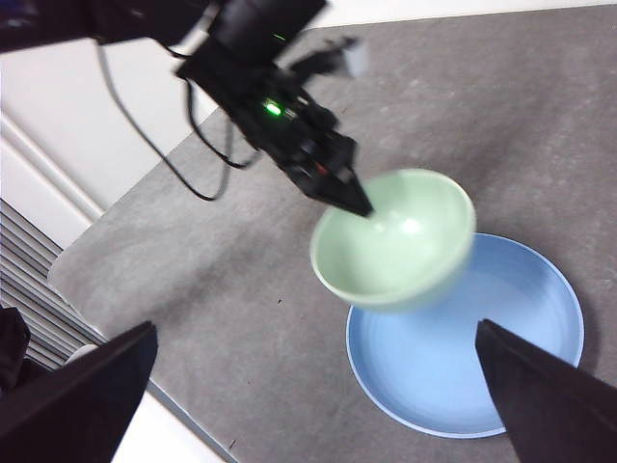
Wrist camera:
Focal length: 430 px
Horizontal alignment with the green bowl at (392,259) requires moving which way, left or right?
Right
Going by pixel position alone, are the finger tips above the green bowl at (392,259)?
No
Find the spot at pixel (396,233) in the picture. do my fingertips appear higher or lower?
Lower
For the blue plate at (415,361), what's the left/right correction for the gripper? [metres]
0.089 metres right
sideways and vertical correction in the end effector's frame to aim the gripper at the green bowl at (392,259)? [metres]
0.070 metres right and 0.098 metres down
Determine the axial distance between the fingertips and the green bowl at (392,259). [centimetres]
Approx. 25.9 centimetres
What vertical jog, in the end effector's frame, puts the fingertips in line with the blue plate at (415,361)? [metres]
0.180 metres down
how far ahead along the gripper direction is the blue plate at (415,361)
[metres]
Approx. 0.219 metres
